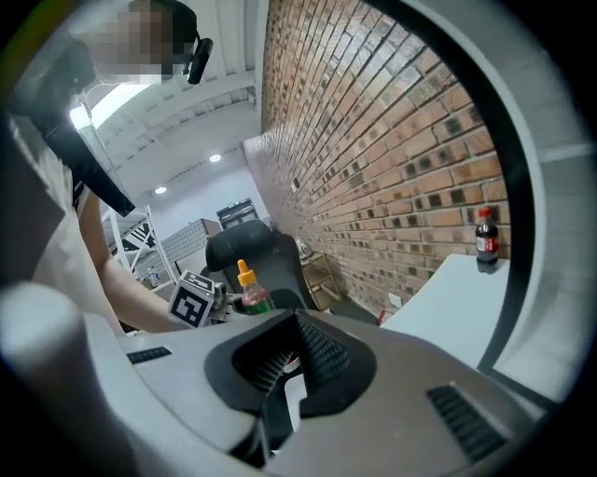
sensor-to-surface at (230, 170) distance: 4.4 m
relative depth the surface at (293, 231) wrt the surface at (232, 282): 2.0 m
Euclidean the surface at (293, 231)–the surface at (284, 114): 1.9 m
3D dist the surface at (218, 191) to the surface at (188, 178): 1.2 m
